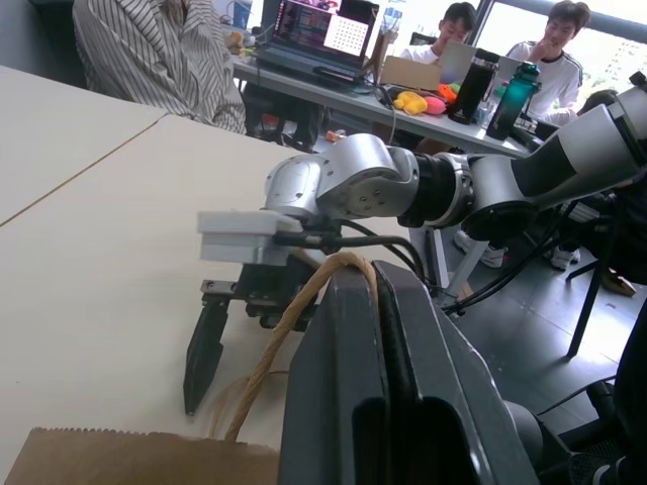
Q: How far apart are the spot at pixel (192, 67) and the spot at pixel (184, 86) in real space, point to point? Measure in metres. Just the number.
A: 0.052
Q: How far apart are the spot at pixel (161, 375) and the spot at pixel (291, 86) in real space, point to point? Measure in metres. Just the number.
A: 0.986
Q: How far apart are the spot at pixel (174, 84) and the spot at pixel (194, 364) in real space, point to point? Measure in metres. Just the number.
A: 0.885
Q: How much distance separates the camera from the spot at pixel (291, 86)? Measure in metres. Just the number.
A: 1.108
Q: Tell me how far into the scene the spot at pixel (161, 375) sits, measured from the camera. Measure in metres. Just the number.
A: 0.279
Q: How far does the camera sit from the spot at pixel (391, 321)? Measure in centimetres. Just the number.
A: 7.0
